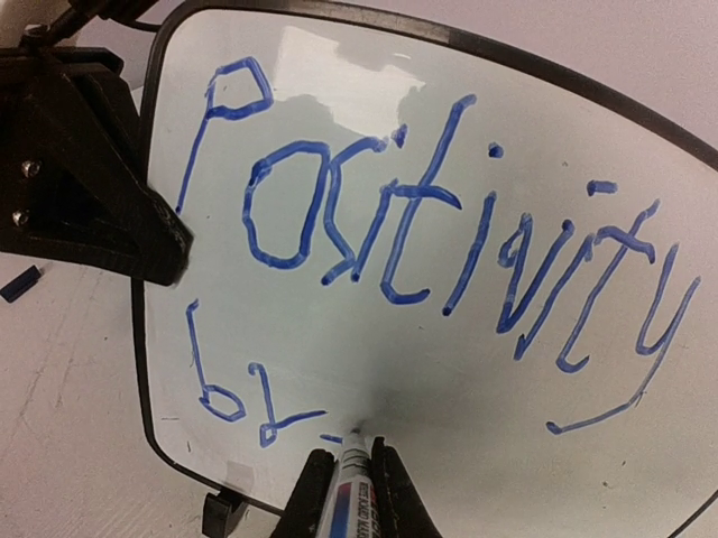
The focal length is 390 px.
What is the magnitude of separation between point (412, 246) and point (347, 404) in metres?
0.066

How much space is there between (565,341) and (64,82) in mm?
189

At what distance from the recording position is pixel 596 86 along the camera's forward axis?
0.275 feet

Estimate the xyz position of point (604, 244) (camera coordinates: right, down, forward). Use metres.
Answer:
(0.076, -0.008, 0.100)

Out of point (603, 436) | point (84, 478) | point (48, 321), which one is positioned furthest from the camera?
point (48, 321)

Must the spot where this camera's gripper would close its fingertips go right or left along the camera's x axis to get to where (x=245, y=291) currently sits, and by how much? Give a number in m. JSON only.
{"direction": "left", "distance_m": 0.039}

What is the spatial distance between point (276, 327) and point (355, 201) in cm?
5.3

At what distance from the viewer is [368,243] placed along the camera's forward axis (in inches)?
4.52

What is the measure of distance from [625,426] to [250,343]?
0.498 ft

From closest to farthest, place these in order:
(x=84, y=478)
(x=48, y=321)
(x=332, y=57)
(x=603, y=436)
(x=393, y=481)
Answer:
(x=393, y=481) < (x=332, y=57) < (x=603, y=436) < (x=84, y=478) < (x=48, y=321)

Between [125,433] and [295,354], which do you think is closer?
[295,354]

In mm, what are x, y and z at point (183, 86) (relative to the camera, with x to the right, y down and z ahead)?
(-54, -60, 107)

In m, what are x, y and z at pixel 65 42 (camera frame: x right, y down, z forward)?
(-0.115, -0.093, 0.108)

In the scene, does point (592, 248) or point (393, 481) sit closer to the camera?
point (393, 481)

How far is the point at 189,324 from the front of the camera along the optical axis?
141mm

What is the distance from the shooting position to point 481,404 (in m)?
0.127

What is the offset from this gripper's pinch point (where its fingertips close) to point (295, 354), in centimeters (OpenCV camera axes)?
(-2.2, -2.2, 4.1)

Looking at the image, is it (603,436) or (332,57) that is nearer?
(332,57)

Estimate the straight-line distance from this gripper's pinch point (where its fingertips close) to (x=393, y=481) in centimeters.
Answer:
2.0

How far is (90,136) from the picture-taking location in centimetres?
10.2

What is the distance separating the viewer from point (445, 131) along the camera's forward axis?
9.9 cm

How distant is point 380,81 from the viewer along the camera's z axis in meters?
0.097

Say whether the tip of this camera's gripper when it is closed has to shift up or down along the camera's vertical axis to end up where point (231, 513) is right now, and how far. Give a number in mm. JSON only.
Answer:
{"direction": "down", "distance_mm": 73}

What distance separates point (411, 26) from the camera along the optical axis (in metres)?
0.089

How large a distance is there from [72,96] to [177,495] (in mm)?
207

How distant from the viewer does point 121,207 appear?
4.36 inches
